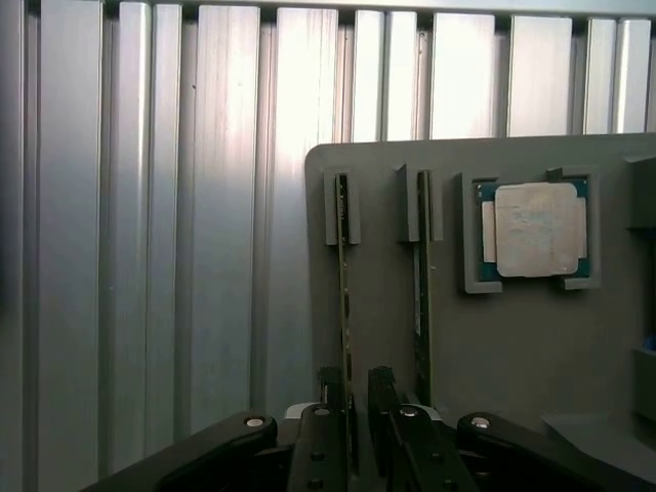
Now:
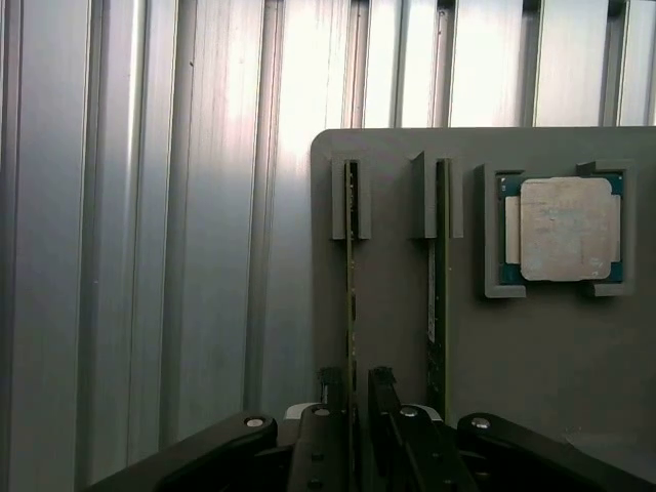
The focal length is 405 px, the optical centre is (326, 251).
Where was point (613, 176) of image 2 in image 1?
[578, 181]
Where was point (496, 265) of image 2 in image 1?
[475, 264]
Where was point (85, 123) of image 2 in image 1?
[99, 143]
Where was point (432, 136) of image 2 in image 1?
[414, 148]
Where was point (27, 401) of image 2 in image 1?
[52, 397]
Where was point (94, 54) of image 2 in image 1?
[106, 80]
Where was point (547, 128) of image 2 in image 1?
[519, 138]
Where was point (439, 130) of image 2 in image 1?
[420, 143]
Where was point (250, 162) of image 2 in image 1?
[250, 174]
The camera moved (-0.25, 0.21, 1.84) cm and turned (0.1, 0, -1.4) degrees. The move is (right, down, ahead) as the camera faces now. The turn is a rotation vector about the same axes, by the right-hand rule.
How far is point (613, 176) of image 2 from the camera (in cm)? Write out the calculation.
In image 1: (578, 181)
Lens distortion: small
With the camera's turn undone = (578, 181) rotated by (-0.1, 0, 1.4) degrees = (580, 188)
Disparity in x = 580 − 613 = -33 px
Pixels from centre = 580 − 326 = 254 px
Depth = (focal length × move right − pixels from centre × move ahead) ÷ disparity = (405 × (-0.25) − 254 × 1.84) ÷ (-33) = (-101.25 − 467.36) ÷ (-33) = -568.61 ÷ (-33) = 17.2 cm
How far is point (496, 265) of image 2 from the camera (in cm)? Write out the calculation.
In image 1: (475, 264)
Lens distortion: small
With the camera's turn undone = (475, 264) rotated by (-0.1, 0, 1.4) degrees = (475, 268)
Disparity in x = 475 − 496 = -21 px
Pixels from centre = 475 − 326 = 149 px
Depth = (focal length × move right − pixels from centre × move ahead) ÷ disparity = (405 × (-0.25) − 149 × 1.84) ÷ (-21) = (-101.25 − 274.16) ÷ (-21) = -375.41 ÷ (-21) = 17.9 cm
